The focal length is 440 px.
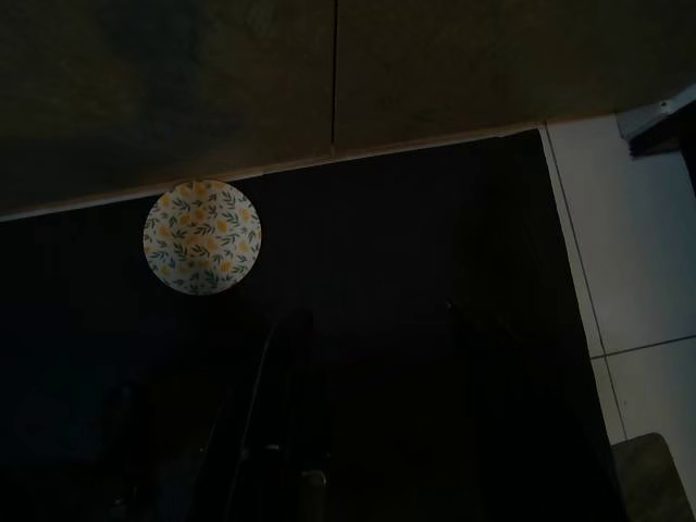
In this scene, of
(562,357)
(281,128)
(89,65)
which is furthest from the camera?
(562,357)

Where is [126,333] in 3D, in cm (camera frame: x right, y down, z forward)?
(-34.8, 12.9, 69.8)

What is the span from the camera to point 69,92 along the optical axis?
0.401 m

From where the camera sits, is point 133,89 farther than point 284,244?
No

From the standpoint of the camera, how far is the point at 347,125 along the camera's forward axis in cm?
58.3

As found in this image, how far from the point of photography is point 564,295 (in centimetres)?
72.5

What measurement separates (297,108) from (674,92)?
59.8 centimetres

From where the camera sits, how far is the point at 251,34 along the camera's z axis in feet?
1.221

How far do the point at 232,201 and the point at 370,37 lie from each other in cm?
39.8

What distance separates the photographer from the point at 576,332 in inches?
28.21

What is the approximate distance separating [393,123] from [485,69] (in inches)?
5.68

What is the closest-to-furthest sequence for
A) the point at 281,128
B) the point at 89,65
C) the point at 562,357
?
the point at 89,65 < the point at 281,128 < the point at 562,357

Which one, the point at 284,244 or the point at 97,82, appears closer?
the point at 97,82

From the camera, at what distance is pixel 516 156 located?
75.8 cm

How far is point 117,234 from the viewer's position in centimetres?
71.7

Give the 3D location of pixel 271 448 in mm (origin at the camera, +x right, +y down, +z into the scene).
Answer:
(-11, 28, 63)

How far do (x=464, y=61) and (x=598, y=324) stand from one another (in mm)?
506

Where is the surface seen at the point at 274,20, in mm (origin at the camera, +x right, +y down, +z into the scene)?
(-58, -191, 360)

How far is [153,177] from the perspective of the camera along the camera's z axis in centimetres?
62.7

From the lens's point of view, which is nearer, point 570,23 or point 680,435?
point 570,23

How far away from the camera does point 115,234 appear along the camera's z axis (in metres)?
0.717

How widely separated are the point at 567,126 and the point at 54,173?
801mm

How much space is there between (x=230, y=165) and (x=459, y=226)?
0.380m
